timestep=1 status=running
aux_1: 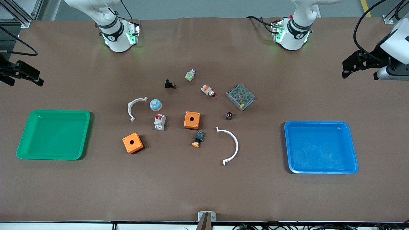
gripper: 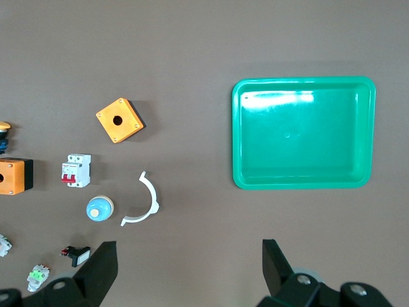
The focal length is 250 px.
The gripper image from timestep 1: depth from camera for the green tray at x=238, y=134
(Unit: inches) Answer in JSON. {"answer_in": 23.1}
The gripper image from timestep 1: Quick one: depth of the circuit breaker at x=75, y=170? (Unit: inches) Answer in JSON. {"answer_in": 22.4}
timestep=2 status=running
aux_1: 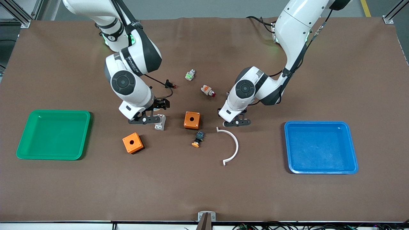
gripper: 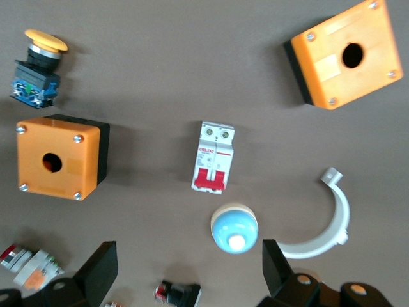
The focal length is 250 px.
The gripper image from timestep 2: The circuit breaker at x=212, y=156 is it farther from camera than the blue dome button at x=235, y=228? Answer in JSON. {"answer": false}
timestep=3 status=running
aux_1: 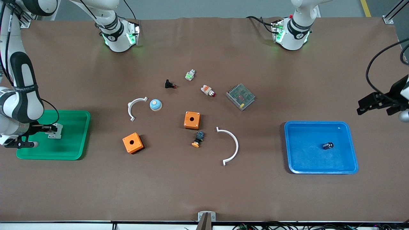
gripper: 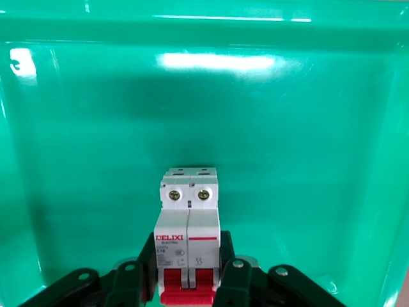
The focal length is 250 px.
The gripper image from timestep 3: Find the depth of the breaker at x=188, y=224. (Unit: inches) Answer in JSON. {"answer_in": 5.5}
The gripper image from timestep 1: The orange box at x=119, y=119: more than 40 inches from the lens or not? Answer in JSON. {"answer": false}
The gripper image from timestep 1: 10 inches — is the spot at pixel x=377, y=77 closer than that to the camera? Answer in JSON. {"answer": false}
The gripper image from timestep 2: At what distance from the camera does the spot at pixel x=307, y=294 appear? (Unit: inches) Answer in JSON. {"answer_in": 3.7}
